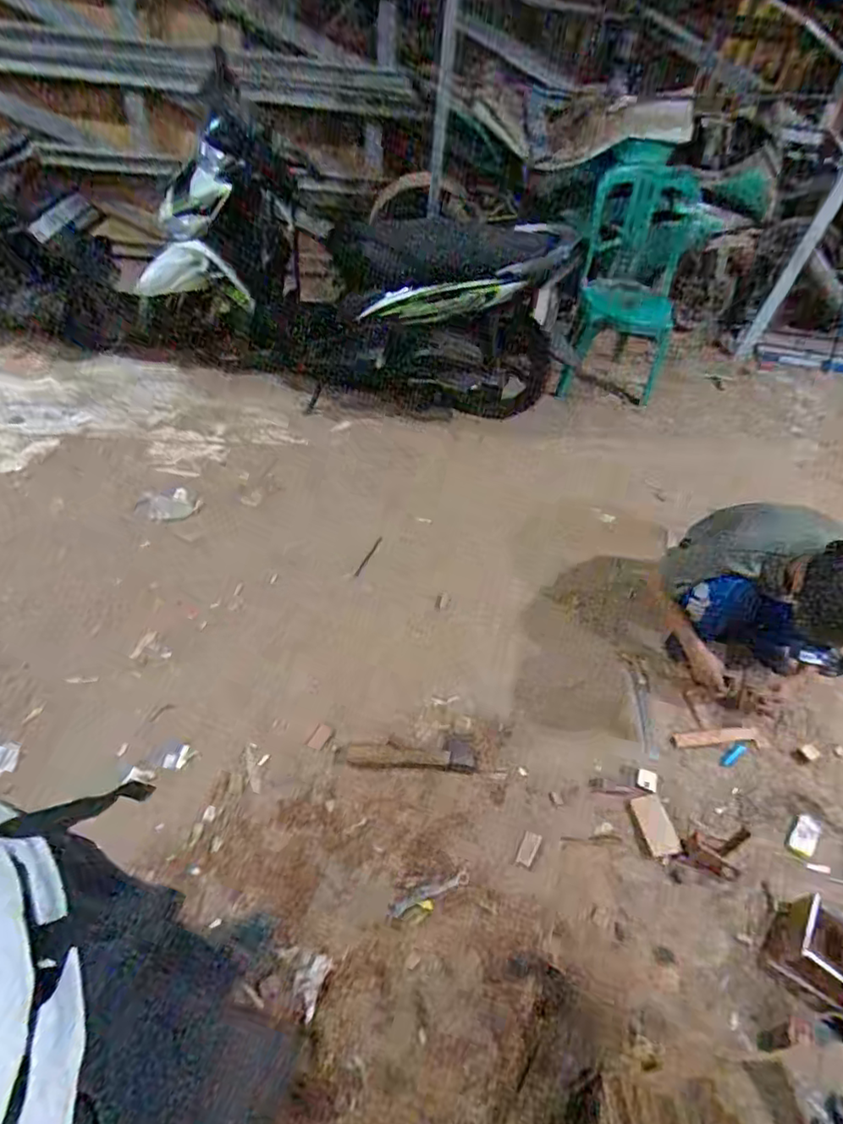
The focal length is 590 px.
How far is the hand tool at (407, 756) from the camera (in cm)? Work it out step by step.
Edge pixels: (338, 752), (477, 759)
True span across the line of sight ≈ 37.4 cm
Apparent span = √((477 - 338)² + (759 - 752)²) = 139 px
Distance from the camera = focal length · true span / apparent span = 590 · 37.4 / 139 = 158.7 cm
